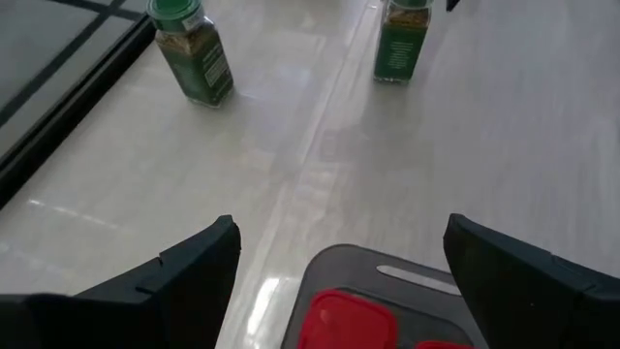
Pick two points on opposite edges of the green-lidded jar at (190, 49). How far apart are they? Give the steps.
Real span ~ 5.6 cm
Edges: (168, 61), (218, 34)
Apparent span = sqrt((218 - 168)**2 + (61 - 34)**2) = 57 px
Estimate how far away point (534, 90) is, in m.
0.350
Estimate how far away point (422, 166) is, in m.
0.309
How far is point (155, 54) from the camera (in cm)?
39.1
